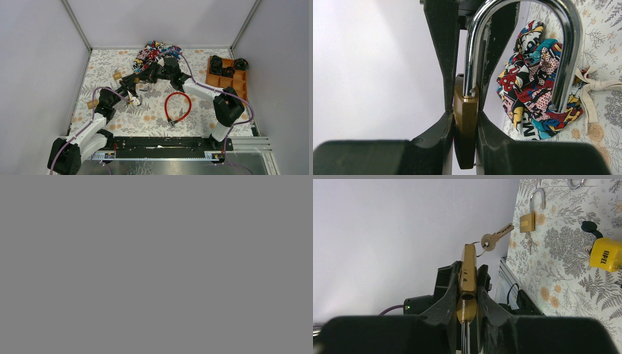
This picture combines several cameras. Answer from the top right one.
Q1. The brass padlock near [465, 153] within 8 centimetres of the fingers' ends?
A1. yes

